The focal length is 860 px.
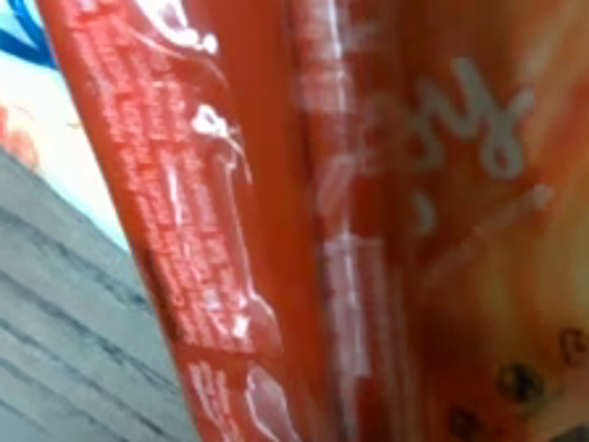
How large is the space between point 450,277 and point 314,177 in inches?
0.73

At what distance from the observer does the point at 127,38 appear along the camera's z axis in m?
0.06

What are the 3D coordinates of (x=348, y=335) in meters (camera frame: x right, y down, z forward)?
(0.005, 0.010, 0.071)

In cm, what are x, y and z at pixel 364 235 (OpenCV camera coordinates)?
(0.6, 0.1, 6.6)

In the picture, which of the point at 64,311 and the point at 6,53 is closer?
the point at 6,53

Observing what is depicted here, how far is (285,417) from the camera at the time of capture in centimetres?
7.7

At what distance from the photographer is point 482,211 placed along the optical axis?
0.07 meters

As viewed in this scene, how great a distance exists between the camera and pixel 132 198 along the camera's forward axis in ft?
0.23

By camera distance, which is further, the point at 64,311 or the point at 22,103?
the point at 64,311

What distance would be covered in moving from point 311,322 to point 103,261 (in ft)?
0.18

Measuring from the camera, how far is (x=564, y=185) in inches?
2.70

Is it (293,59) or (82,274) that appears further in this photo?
(82,274)

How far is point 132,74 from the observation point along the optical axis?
6.3 centimetres

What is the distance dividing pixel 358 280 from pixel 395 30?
0.02 meters

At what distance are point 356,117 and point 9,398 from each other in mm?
94

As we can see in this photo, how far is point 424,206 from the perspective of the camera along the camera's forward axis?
72 millimetres

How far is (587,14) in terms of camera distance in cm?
6.2

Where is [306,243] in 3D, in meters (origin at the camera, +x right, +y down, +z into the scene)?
(0.001, 0.002, 0.067)

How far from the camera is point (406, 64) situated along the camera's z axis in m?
0.07

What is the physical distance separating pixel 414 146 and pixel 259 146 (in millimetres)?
13

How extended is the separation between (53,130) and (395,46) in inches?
1.29
